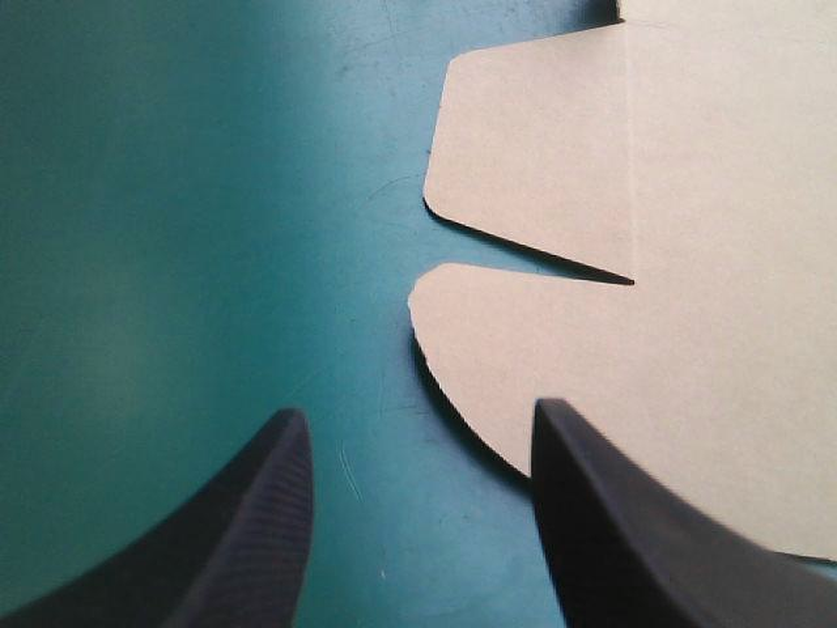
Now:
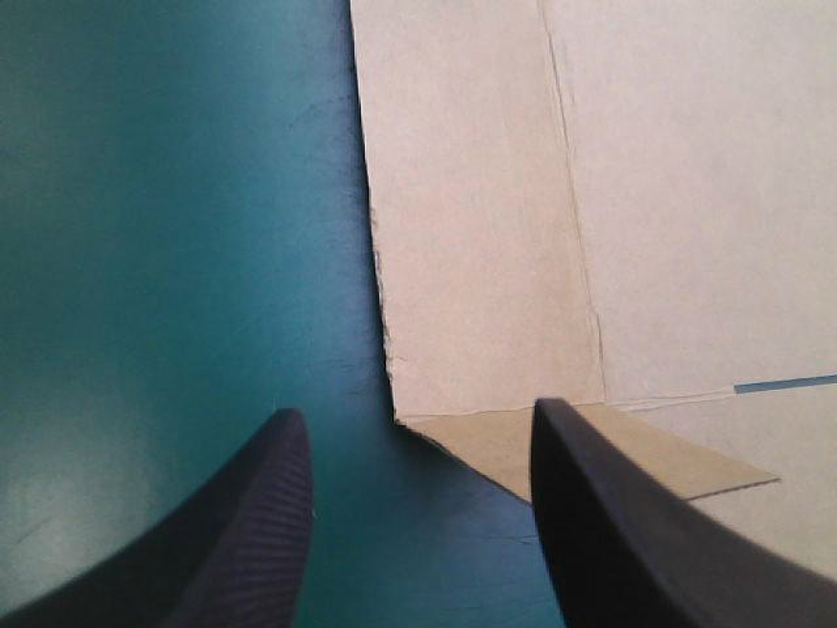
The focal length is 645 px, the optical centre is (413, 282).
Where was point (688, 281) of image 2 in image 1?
[794, 336]
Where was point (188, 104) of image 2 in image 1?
[282, 188]
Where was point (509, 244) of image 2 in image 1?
[590, 300]
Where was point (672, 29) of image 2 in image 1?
[733, 120]
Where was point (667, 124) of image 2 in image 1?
[743, 195]
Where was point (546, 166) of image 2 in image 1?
[621, 232]
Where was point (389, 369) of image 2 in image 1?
[467, 420]
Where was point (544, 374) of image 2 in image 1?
[642, 430]
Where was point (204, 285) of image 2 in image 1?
[282, 336]
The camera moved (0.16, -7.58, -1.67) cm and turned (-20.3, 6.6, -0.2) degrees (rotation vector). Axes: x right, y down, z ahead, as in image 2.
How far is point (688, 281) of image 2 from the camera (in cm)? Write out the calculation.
Match in image 1: (794, 336)
Lens distortion: small
With the camera's turn undone = (794, 336) rotated by (20.3, -6.6, 0.2) degrees = (710, 108)
Parallax in y = 108 − 281 = -173 px
Pixels from centre = 108 − 282 = -174 px
Depth = (focal length × move down − pixels from centre × move ahead) / parallax = (645 × (-7.58) − (-174) × (-1.67)) / (-173) = (-4889.1 − 290.58) / (-173) = -5179.68 / (-173) = 29.9 cm
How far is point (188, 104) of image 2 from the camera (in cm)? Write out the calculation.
Match in image 1: (282, 188)
Lens distortion: small
With the camera's turn undone = (282, 188) rotated by (20.3, -6.6, 0.2) degrees = (180, -79)
Parallax in y = -79 − 104 = -183 px
Pixels from centre = -79 − 282 = -361 px
Depth = (focal length × move down − pixels from centre × move ahead) / parallax = (645 × (-7.58) − (-361) × (-1.67)) / (-183) = (-4889.1 − 602.87) / (-183) = -5491.97 / (-183) = 30.0 cm
